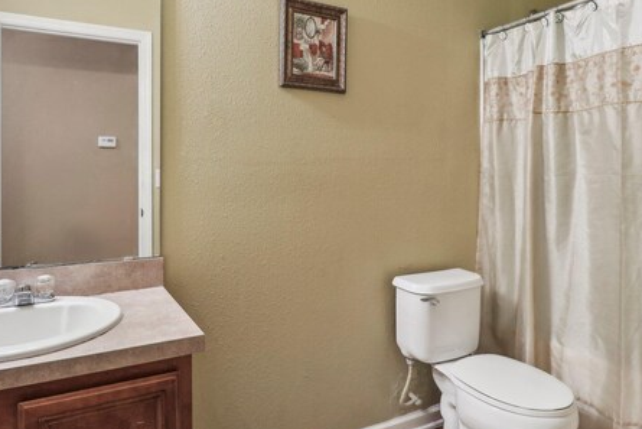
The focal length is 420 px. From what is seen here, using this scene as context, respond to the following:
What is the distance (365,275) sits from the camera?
199cm

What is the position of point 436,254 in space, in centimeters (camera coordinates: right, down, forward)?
(56, 19, 220)

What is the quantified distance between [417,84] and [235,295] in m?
1.30

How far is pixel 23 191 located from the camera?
1.28 metres

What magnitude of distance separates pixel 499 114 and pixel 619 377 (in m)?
1.22

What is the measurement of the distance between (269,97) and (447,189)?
1.07 metres

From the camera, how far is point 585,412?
6.56 feet

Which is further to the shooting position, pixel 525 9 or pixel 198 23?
pixel 525 9

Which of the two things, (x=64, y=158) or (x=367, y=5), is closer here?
(x=64, y=158)

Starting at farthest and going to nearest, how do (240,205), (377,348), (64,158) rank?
1. (377,348)
2. (240,205)
3. (64,158)

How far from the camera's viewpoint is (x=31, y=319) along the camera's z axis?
117cm

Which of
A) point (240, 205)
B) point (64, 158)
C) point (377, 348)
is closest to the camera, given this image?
point (64, 158)

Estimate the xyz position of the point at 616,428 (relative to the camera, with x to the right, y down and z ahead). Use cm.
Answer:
(116, 84, 188)

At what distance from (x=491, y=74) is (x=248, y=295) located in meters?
1.64

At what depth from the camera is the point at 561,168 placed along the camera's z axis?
6.51 feet

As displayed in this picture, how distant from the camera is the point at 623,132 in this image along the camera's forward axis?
178 cm

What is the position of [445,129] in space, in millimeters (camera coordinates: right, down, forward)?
(616, -435, 2174)

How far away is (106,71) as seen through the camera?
4.45 feet

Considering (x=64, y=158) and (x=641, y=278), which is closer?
(x=64, y=158)

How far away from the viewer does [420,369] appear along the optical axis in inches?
87.1

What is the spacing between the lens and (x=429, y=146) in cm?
213

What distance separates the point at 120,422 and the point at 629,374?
1871 mm

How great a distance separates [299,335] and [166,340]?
881 millimetres
